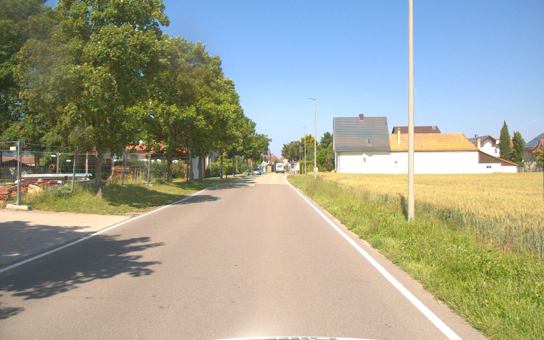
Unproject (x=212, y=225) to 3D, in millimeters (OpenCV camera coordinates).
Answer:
(-1689, 1450, 11983)

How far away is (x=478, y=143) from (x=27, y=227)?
257 ft

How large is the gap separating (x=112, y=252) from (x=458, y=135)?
79.4m

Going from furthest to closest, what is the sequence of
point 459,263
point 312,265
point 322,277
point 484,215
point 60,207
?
point 60,207 > point 484,215 > point 312,265 > point 322,277 > point 459,263

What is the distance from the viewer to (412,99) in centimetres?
1141

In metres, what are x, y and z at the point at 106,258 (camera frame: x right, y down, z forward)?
(-2.90, 1.47, 7.77)

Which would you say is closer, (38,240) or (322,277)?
(322,277)

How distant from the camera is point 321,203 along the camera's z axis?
18505 millimetres

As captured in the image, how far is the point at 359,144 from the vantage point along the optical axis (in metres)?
79.2

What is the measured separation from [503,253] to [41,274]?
22.3 feet

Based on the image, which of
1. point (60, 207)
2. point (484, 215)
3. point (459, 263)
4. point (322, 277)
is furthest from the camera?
point (60, 207)

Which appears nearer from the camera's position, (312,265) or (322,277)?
(322,277)

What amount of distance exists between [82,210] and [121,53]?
5.12 m

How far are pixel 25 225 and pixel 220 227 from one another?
474 centimetres

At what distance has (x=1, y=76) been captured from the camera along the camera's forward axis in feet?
125

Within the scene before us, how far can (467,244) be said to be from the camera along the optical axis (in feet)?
25.1

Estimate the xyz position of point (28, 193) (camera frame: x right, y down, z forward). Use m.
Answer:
(-8.33, 0.86, 15.36)

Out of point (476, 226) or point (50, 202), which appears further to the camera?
point (50, 202)

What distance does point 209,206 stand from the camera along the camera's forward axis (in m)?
17.7

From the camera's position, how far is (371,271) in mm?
6806

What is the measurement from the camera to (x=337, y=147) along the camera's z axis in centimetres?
7899

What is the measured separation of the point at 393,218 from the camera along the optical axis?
12528 millimetres

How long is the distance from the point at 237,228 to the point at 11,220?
5.86 meters
